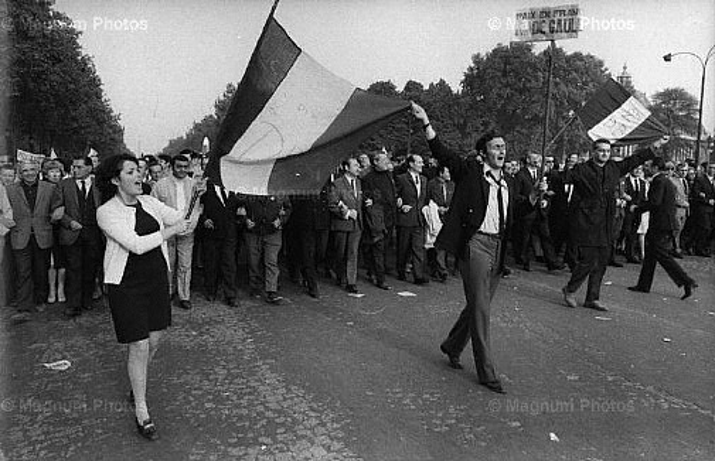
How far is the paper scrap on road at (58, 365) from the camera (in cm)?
564.8
